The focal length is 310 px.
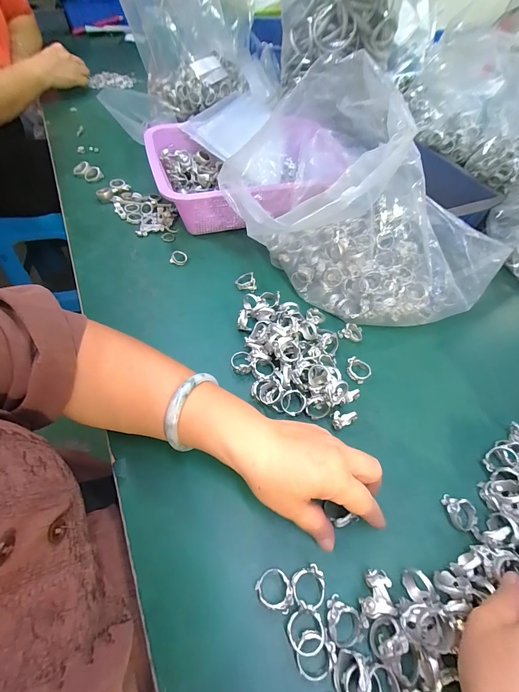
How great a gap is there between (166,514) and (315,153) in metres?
0.463

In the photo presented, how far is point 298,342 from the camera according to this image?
1.173 feet

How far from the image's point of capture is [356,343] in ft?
1.240

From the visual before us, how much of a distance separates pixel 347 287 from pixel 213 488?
0.283 meters

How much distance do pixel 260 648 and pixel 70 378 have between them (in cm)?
24.4

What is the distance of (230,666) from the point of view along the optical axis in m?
0.216

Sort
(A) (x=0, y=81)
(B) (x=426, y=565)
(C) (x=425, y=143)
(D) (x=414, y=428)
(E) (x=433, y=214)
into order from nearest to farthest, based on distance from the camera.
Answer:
(B) (x=426, y=565)
(D) (x=414, y=428)
(E) (x=433, y=214)
(C) (x=425, y=143)
(A) (x=0, y=81)

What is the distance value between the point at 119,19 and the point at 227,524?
1251mm

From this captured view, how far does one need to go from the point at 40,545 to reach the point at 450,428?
1.184ft

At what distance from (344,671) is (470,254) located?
0.445 m

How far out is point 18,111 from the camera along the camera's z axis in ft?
2.354

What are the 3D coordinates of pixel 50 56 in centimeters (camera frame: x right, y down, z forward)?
(-43.1, -59.6, 64.0)

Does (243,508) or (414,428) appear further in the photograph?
(414,428)

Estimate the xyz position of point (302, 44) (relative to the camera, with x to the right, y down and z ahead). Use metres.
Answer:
(0.076, -0.531, 0.548)

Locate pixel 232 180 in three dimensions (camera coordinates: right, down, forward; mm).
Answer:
(-35, -217, 409)

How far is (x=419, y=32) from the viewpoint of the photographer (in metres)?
0.924

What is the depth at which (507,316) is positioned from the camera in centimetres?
43.7

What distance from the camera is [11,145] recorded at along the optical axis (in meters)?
0.677

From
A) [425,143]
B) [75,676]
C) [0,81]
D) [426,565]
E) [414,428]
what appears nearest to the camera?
[75,676]

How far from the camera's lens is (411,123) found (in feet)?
0.940

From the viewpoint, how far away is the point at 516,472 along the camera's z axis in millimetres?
279

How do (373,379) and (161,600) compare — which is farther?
(373,379)

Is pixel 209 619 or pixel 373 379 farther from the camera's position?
pixel 373 379
